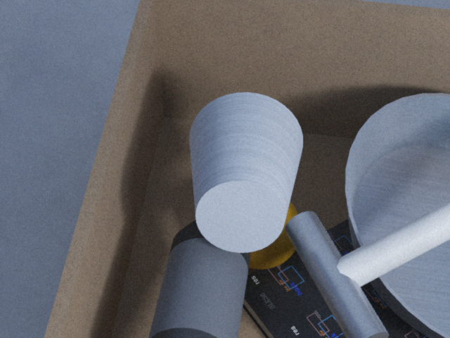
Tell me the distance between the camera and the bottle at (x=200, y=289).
67 cm
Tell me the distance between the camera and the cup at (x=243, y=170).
67 cm
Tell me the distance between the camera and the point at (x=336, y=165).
91 cm
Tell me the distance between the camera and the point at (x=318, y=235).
70 cm
